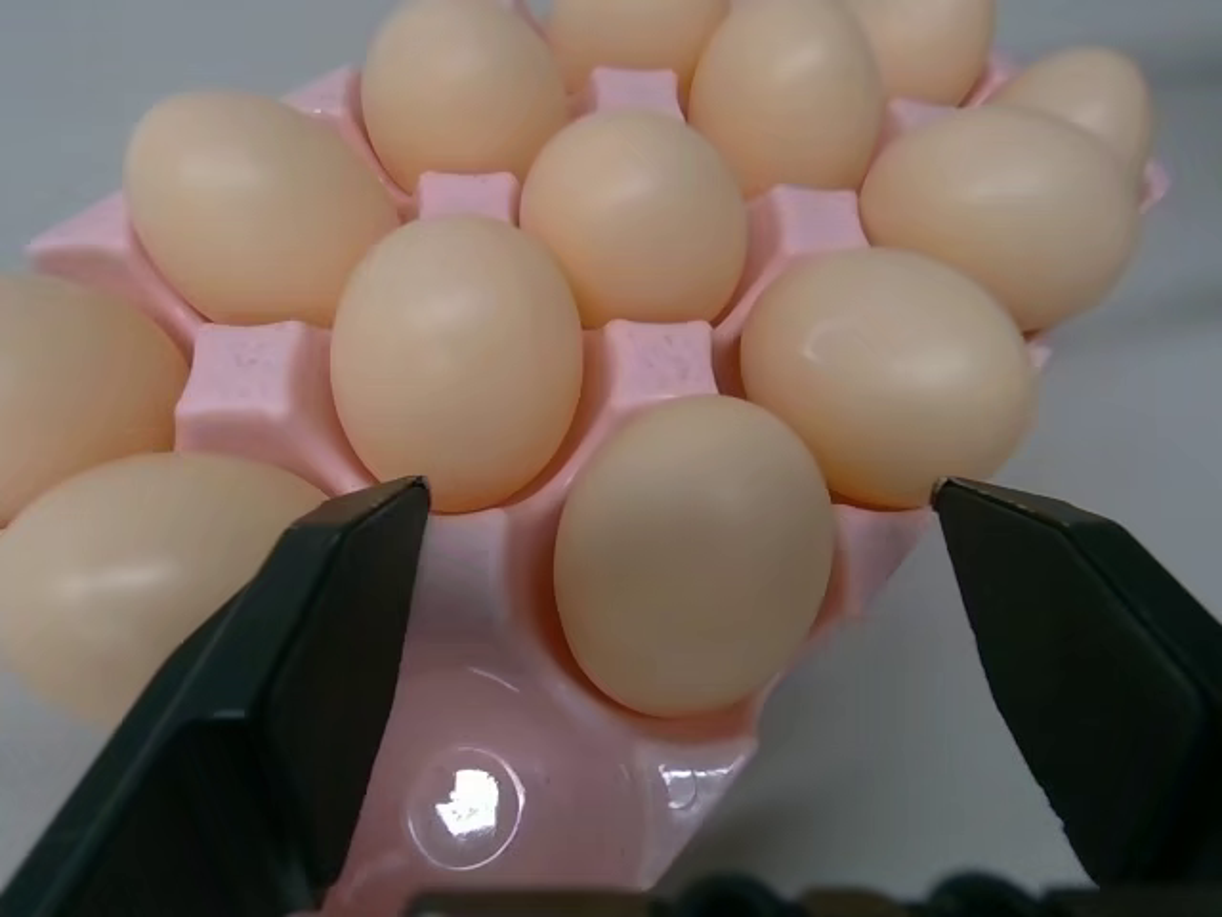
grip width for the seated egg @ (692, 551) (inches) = 1.4
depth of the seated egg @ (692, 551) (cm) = 9.1
